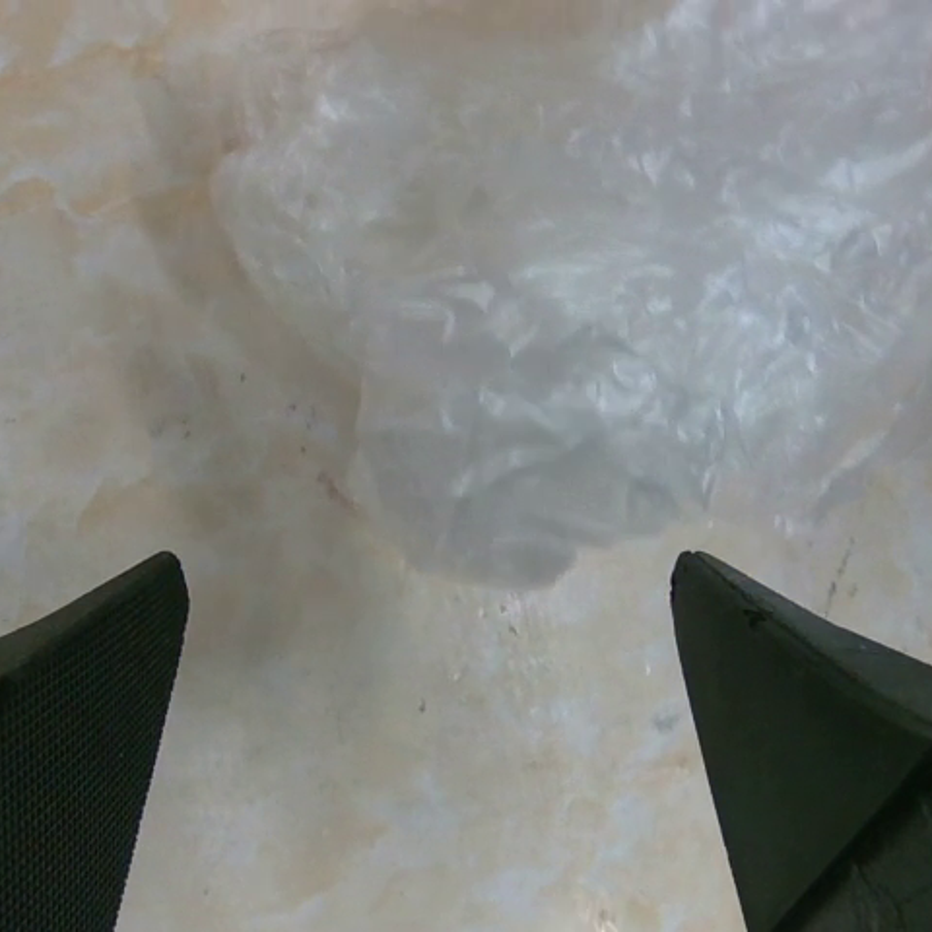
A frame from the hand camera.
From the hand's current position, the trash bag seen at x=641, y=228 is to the right.
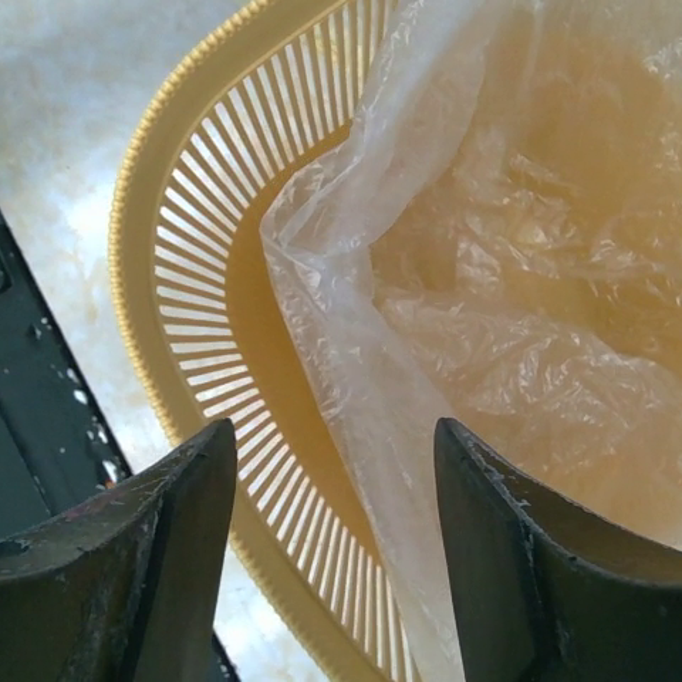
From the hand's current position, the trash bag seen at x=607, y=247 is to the right.
